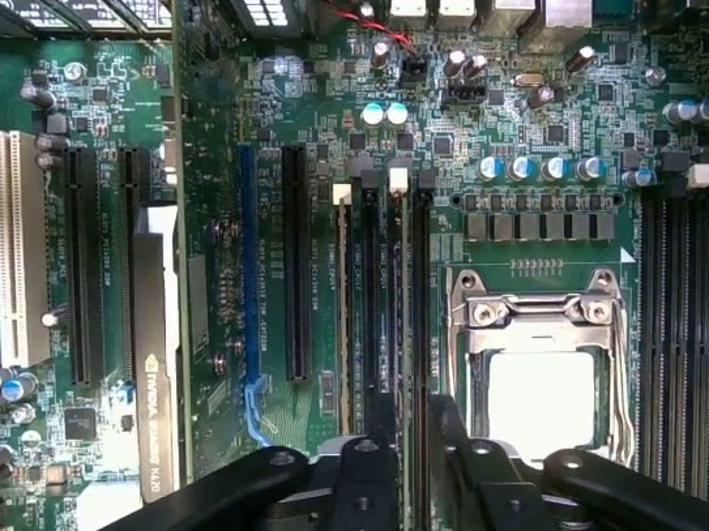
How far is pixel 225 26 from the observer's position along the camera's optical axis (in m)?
0.171

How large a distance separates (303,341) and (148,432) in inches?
3.02

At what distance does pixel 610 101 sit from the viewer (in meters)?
0.201

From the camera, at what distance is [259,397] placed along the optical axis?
0.206 m

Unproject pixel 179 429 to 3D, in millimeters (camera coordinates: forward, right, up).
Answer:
(136, -46, -43)

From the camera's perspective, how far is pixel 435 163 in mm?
202

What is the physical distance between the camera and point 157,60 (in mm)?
199

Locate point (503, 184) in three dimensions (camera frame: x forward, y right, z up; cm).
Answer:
(20.2, 5.9, 3.2)

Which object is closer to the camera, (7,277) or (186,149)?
(186,149)

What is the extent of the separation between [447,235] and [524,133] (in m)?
0.051

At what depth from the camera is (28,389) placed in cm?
20.1

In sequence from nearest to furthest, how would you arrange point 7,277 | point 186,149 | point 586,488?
point 586,488 → point 186,149 → point 7,277

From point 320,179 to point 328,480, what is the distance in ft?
0.407

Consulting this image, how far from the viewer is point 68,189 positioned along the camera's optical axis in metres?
0.194

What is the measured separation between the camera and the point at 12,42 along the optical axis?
197 millimetres

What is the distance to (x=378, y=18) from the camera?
0.639 feet

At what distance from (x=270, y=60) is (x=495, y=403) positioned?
16.1 centimetres

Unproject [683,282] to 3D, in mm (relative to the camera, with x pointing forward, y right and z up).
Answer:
(204, 135, -7)

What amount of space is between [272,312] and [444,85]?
11.2cm

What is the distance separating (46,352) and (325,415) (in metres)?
0.109

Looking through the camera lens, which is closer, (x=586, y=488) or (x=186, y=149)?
(x=586, y=488)

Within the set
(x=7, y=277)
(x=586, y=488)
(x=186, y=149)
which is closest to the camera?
(x=586, y=488)

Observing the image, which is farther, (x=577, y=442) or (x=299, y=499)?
(x=577, y=442)
